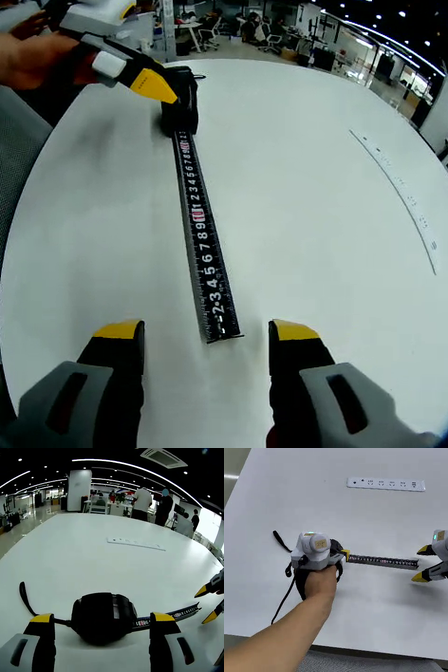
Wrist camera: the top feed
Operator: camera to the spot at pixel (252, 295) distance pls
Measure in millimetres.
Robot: I'd say 152 millimetres.
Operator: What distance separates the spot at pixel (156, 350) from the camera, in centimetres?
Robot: Estimated at 12.3 centimetres.
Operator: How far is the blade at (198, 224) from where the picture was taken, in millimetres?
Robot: Estimated at 163 millimetres.
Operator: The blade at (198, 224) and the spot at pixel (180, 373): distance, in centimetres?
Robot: Approximately 12.0 centimetres.
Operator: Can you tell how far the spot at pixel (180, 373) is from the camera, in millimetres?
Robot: It's roughly 117 millimetres from the lens.
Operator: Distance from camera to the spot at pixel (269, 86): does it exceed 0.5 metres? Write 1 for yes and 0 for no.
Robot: 0
